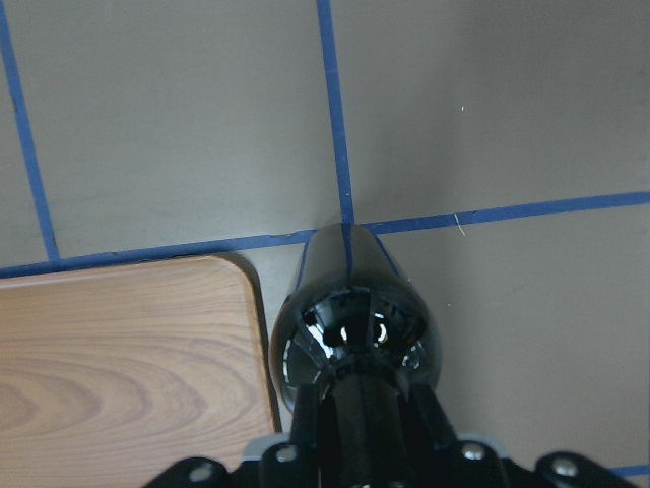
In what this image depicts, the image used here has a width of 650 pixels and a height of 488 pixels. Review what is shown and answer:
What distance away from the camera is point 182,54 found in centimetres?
35.3

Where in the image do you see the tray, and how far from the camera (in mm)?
(112, 357), 395 mm

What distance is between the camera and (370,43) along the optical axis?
0.349 m

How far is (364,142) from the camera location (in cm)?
36.3

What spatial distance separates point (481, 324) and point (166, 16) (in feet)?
1.127

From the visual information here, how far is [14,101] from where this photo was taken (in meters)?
0.362

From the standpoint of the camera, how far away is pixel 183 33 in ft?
1.150

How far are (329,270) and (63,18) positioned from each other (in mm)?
305

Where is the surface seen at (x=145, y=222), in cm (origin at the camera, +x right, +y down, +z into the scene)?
(-14.7, -1.7, 37.7)

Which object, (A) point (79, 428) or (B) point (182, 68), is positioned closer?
(B) point (182, 68)

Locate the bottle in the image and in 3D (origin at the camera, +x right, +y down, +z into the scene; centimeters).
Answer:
(349,325), at (0.8, 3.1, 17.4)

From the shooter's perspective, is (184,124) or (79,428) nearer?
(184,124)

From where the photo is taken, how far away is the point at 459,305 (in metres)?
0.385

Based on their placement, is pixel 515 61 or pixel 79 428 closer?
pixel 515 61

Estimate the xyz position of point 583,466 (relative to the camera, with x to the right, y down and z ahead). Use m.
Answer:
(0.057, 0.050, 0.105)

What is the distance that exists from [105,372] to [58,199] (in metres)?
0.149

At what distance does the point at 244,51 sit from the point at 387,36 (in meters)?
0.107

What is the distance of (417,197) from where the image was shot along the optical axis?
1.212 feet

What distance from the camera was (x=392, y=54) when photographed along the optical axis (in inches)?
13.81
